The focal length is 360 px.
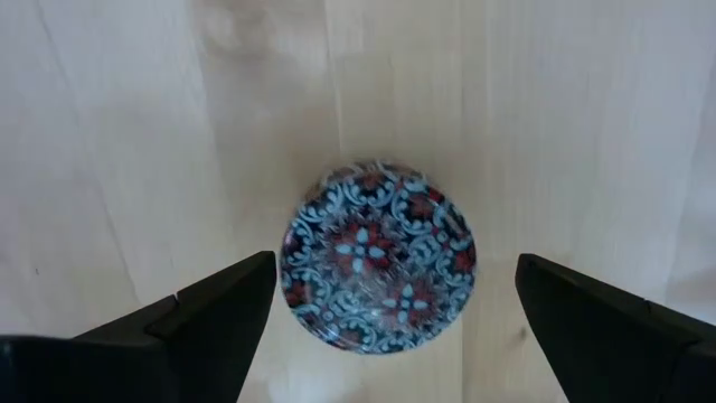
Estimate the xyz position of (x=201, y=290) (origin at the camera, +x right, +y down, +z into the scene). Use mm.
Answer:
(-34, 18, 77)

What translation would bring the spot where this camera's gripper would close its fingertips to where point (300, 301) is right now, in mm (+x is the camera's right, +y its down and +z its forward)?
(-29, 10, 1)

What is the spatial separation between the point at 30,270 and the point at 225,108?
0.348 ft

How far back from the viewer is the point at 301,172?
0.456ft

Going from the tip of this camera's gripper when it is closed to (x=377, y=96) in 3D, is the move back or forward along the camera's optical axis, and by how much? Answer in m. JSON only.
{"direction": "forward", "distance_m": 0.022}

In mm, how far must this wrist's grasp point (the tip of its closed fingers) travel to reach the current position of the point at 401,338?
23

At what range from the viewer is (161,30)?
12.2cm

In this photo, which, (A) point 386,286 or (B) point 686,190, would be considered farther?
(B) point 686,190

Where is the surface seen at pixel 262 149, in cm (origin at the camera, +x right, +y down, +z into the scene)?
(-3.7, -2.1, 13.6)

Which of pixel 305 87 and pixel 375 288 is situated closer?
pixel 375 288

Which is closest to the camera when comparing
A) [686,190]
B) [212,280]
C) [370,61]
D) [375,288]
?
[212,280]

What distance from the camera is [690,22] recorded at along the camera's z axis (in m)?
0.129

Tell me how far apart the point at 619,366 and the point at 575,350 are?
0.012 metres

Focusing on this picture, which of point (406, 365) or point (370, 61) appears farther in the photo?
point (406, 365)

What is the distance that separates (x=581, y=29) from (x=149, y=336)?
0.515ft

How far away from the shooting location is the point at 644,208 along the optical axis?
15.0cm

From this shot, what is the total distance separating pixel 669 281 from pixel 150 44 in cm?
23.3

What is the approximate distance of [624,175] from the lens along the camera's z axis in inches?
5.72

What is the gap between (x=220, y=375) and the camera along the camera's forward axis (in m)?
0.076

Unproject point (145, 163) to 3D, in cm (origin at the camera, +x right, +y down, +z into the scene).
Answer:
(-8.1, -1.5, 13.5)

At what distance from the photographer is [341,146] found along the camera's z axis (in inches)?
5.37

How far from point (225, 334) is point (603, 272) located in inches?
6.25

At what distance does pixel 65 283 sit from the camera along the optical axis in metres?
0.148

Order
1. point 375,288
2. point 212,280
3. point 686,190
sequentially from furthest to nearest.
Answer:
point 686,190, point 375,288, point 212,280

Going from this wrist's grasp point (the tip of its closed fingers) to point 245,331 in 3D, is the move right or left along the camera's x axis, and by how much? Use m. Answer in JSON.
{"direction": "left", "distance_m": 0.038}

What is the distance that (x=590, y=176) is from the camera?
145 mm

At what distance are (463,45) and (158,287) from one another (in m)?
0.153
